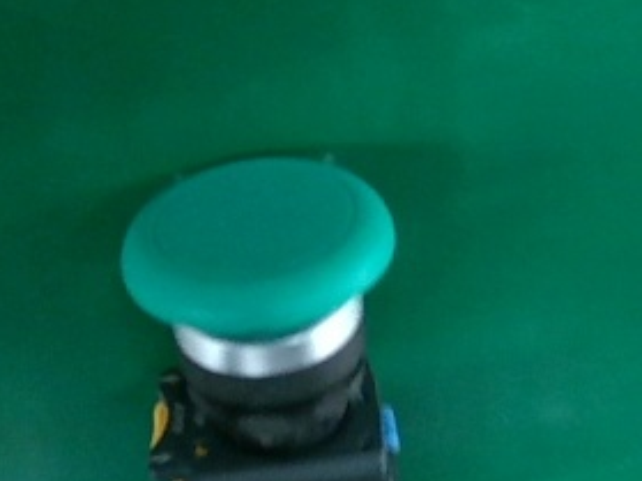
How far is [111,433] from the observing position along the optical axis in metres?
0.165

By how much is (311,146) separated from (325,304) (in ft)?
0.094

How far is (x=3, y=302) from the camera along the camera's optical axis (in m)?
0.150

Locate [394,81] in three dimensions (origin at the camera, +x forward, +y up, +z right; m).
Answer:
(0.135, 0.024, 0.011)

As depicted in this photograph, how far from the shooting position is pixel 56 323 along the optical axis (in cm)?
15.3

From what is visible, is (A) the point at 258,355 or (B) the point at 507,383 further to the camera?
(B) the point at 507,383

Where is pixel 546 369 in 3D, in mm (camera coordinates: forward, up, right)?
(165, -24, 42)

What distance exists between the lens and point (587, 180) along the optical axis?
14.6cm

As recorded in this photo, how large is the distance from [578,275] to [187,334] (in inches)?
2.73

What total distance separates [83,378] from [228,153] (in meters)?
0.050

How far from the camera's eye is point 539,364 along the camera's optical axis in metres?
0.164

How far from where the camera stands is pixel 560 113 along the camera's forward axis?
0.460 ft

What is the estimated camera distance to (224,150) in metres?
0.139

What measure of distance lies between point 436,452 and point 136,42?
3.75 inches

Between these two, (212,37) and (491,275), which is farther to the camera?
(491,275)

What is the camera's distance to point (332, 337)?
131 mm

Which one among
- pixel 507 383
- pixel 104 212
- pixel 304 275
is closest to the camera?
pixel 304 275

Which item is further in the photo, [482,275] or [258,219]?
[482,275]

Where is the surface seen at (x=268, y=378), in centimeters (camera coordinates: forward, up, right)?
(13.1, -2.0, -0.8)

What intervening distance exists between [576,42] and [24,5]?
82 millimetres

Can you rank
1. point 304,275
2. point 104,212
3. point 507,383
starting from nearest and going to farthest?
point 304,275 → point 104,212 → point 507,383

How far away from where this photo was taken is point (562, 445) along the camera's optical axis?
174 mm

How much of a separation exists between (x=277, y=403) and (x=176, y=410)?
0.83 inches
